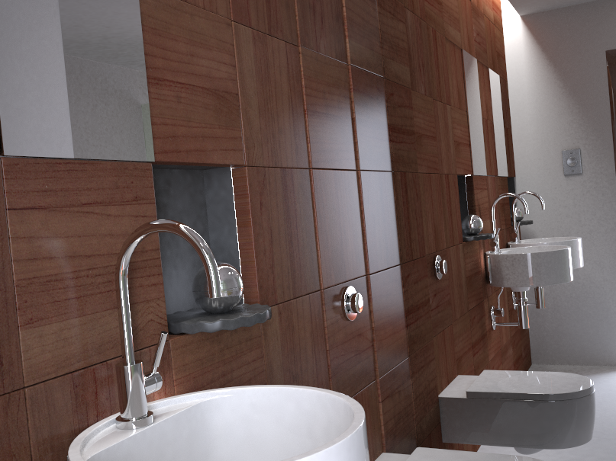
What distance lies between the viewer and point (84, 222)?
1040 mm

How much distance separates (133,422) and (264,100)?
828 mm

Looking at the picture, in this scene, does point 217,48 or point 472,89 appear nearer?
point 217,48

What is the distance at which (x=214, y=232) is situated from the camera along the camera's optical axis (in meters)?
1.53

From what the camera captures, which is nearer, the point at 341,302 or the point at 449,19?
the point at 341,302

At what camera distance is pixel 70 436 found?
0.99 m

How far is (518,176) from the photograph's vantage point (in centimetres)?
212

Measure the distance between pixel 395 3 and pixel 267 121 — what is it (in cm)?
93

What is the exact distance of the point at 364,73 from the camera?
213 centimetres

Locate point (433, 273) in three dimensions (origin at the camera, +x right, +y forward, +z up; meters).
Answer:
(0.42, 2.26, -0.15)

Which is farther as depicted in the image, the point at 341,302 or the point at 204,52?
the point at 341,302

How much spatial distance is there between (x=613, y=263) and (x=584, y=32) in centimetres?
69

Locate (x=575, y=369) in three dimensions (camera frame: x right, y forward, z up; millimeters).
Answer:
(818, 2084, -428)

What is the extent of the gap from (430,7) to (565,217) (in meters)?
0.80

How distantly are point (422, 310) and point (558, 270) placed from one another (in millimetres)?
456

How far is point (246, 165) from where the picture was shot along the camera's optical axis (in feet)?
4.86

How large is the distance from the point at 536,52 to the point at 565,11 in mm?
140

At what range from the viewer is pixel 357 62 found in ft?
6.84

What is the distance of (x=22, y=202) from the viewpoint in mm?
939

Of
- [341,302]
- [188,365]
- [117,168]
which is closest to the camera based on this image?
[117,168]

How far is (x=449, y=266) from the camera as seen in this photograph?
7.33 feet

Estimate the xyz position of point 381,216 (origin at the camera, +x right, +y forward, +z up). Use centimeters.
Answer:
(23, 217, 4)

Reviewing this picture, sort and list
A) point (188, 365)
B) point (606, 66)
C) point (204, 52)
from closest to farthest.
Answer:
point (188, 365)
point (204, 52)
point (606, 66)
